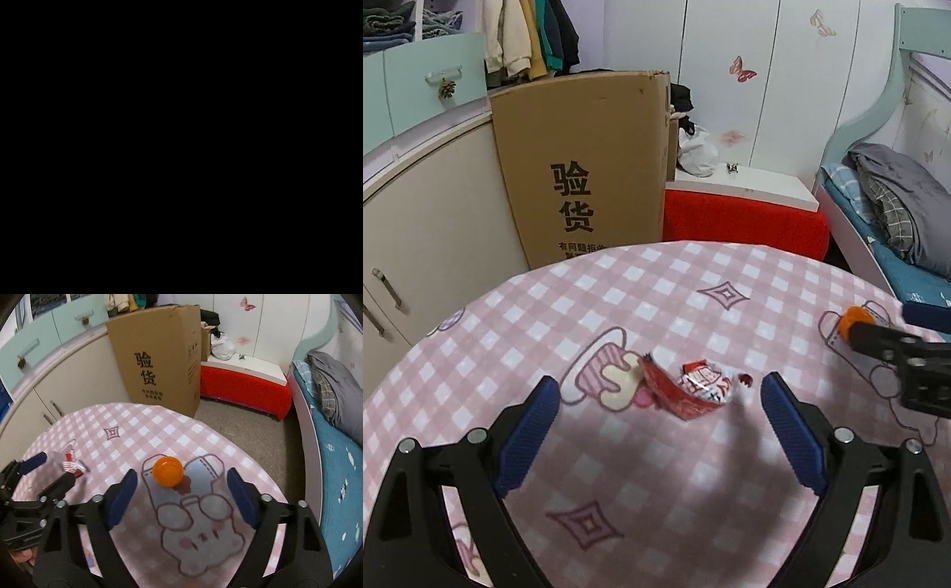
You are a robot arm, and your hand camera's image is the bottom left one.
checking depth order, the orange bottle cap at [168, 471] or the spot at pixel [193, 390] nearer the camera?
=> orange bottle cap at [168, 471]
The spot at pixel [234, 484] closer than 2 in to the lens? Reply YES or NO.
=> NO
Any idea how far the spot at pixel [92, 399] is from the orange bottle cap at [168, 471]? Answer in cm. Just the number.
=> 77.5
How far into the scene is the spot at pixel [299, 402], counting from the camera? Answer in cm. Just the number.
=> 73.9
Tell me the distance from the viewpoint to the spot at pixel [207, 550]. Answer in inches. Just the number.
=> 3.6
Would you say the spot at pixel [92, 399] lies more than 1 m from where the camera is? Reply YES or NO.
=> NO
